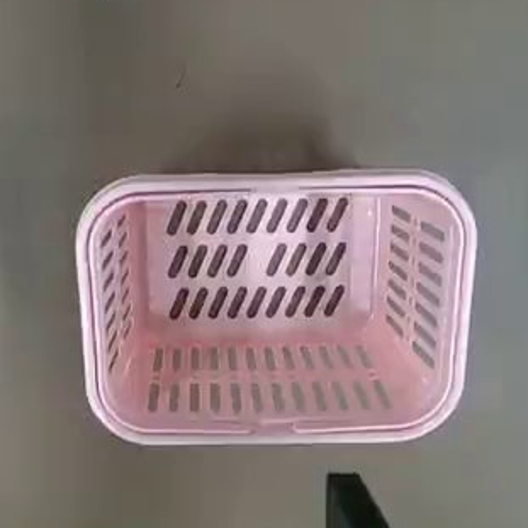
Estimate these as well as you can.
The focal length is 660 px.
### Would you mind estimating how wide the small pink basket is, in cm? Roughly is fine. Number only.
27

### What's the camera's distance to the small pink basket, in cm? Roughly is fine. Number only.
62

